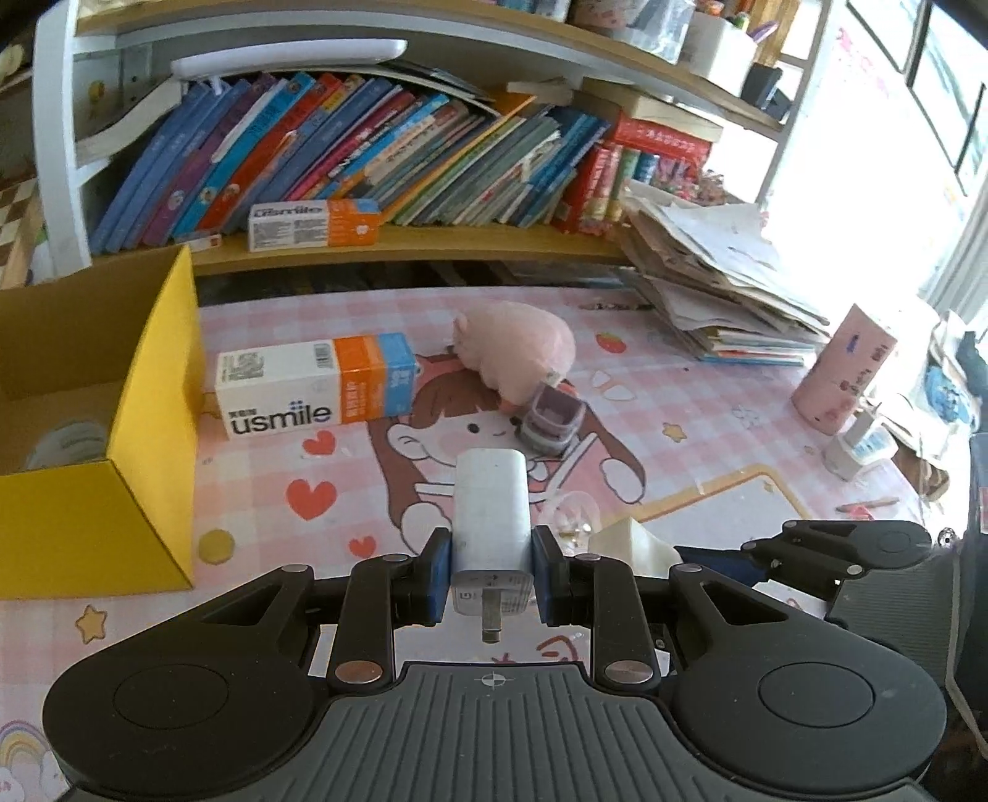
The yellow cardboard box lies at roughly 282 mm from the camera.
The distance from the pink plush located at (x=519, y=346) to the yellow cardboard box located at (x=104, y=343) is 358 mm.
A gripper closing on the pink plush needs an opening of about 77 mm.
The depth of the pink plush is 355 mm.
